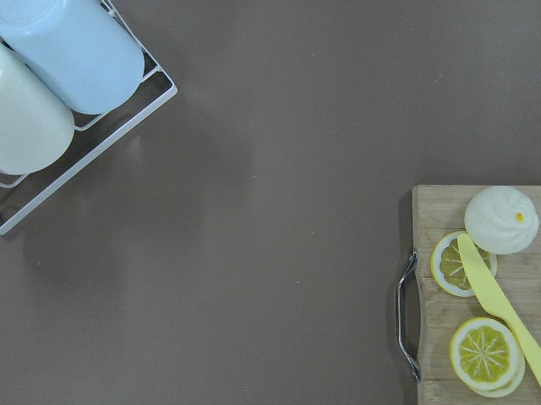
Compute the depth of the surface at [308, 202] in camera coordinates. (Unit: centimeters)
Estimated at 37.9 centimeters.
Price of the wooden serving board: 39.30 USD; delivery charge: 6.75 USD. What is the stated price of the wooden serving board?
39.30 USD
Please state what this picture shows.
The picture shows a grey-brown surface with cups on a white rack at the upper left and a wooden board holding lemon slices, a yellow knife-like utensil and a white swirled object at the lower right.
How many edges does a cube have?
Twelve edges
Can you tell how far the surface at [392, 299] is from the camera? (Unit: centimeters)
36.7 centimeters or so.
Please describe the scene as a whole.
A plain grey-brown surface is seen from above, and much of its centre is empty. In the upper left corner, a light blue cup and an off-white cup rest on a white rack. At the right, a wooden board with a metal handle holds lemon slices, a pale yellow knife-like utensil and a white swirled object with a yellow spot.
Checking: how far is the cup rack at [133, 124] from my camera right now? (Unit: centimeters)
The cup rack at [133, 124] sits about 38.7 centimeters away.
